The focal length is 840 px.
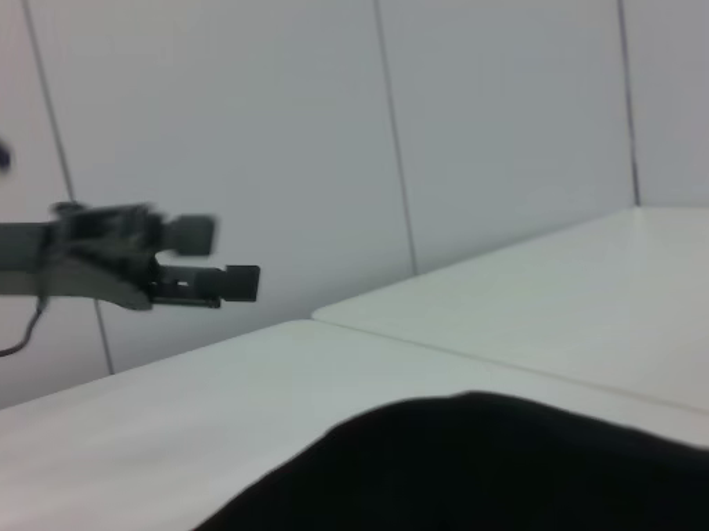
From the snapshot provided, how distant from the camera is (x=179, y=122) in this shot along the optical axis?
2.774ft

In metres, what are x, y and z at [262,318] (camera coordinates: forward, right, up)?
(0.932, -0.103, -0.059)

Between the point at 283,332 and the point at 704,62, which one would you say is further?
the point at 704,62

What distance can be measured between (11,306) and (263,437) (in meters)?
0.330

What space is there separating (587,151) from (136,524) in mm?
898

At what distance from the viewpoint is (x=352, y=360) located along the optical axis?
73.8 cm

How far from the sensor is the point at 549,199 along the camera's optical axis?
1.167m

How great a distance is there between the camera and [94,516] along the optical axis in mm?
510

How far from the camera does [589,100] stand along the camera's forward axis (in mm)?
1183

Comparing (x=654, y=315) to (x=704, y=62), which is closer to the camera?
(x=654, y=315)

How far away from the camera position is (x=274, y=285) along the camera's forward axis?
0.935 metres

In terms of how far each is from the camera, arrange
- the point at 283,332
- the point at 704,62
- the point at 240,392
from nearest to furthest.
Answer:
the point at 240,392 < the point at 283,332 < the point at 704,62

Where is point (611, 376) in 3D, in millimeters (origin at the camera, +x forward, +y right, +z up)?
(614, 186, -81)

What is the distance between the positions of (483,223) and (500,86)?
0.585 feet

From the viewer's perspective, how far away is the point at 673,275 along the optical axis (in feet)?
2.837

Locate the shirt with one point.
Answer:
(504,494)

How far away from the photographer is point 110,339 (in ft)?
2.754

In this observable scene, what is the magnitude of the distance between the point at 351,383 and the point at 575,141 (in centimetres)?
64.8
